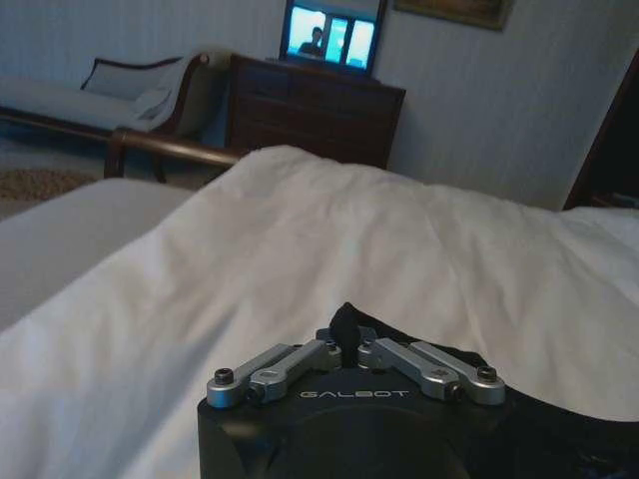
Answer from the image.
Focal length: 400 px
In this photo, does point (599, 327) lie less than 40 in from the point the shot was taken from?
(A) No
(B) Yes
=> (B)
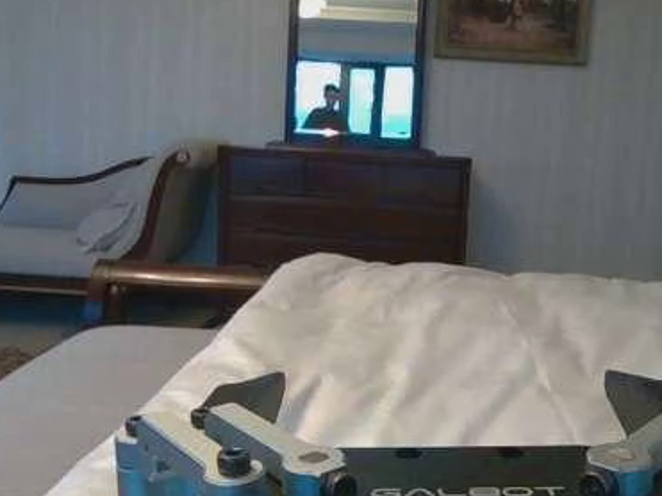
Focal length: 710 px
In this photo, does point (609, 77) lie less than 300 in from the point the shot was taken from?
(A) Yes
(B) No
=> (A)
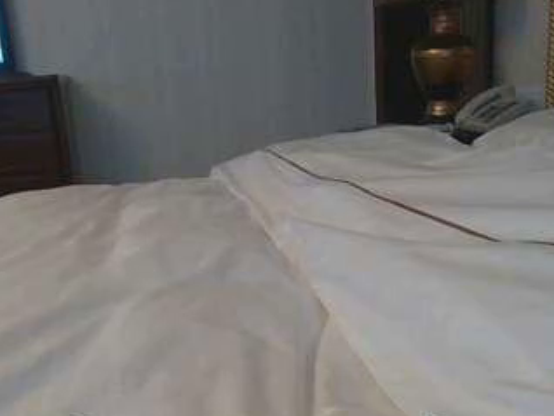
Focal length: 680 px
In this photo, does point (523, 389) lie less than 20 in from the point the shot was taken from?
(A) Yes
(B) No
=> (A)
